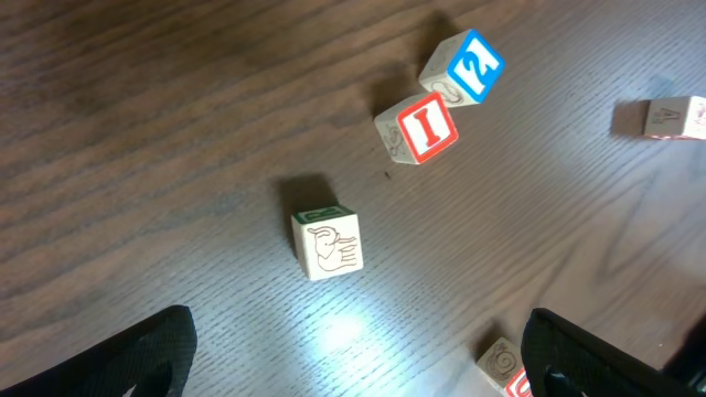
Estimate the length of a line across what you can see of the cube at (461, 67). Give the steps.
Actual span ≈ 4.0 cm
Edges: (436, 48), (490, 90)
Apparent span = √((490 - 436)² + (90 - 48)²) = 68 px
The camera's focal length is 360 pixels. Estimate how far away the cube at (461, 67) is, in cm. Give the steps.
Distance = focal length × actual span / apparent span = 360 × 4.0 / 68 = 21.2 cm
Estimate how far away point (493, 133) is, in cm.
24.4
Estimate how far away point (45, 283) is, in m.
0.166
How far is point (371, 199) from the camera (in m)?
0.219
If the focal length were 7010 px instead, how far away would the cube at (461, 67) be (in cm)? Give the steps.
Distance = focal length × actual span / apparent span = 7010 × 4.0 / 68 = 412.4 cm
